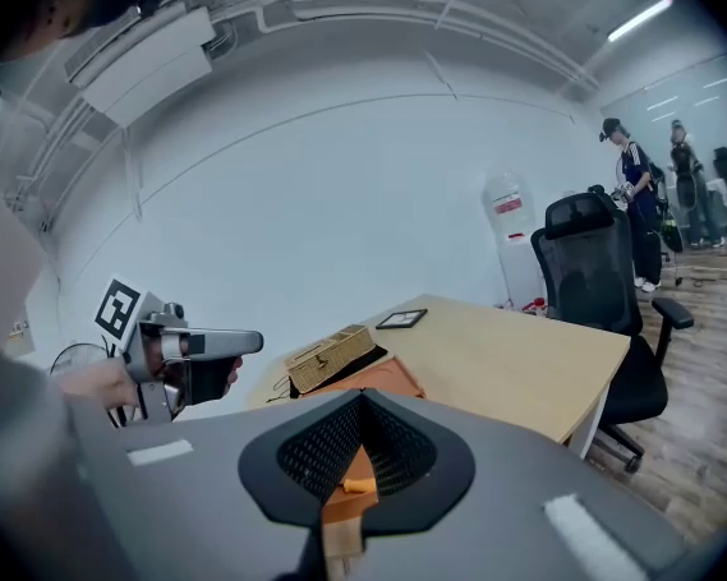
Prompt: What's the range from the camera to the box at (368, 378)?
(A) 9.0 cm
(B) 23.9 cm
(C) 14.7 cm
(D) 38.9 cm
Response: D

Prompt: Length of the straight line joining the box at (368, 378) and the point at (525, 309)?
(A) 72.5 cm
(B) 204.1 cm
(C) 43.2 cm
(D) 121.7 cm
Response: D

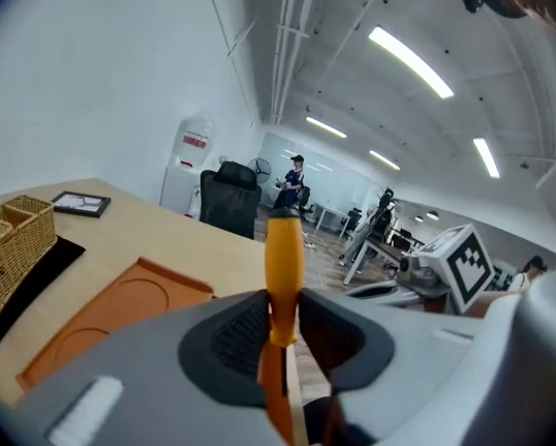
Prompt: What's the range from the camera to the point at (371, 255)?
(A) 127.1 cm
(B) 378.8 cm
(C) 219.4 cm
(D) 654.0 cm
Response: C

Prompt: Length of the straight line joining the point at (364, 107) and the point at (275, 115)?
(A) 111.6 cm
(B) 234.7 cm
Response: B

